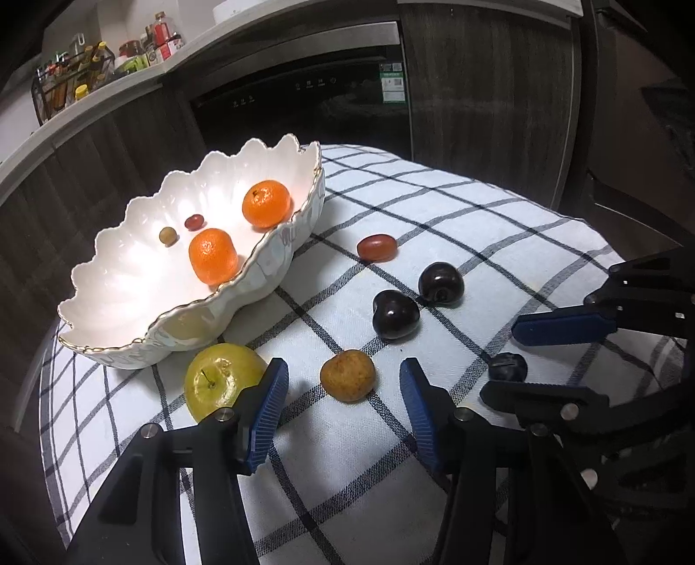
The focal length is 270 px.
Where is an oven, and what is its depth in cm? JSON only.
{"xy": [304, 91], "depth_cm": 43.8}
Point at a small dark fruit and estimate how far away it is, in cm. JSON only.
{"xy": [507, 367], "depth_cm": 11.1}
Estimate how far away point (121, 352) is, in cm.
10.3
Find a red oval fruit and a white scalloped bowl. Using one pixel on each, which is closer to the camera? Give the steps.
Red oval fruit: at (376, 248), depth ≈ 18.6 cm
White scalloped bowl: at (130, 278), depth ≈ 22.6 cm
Comparison: 18.6 < 22.6
Closer: red oval fruit
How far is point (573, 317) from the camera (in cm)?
8.8
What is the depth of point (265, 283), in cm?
14.5
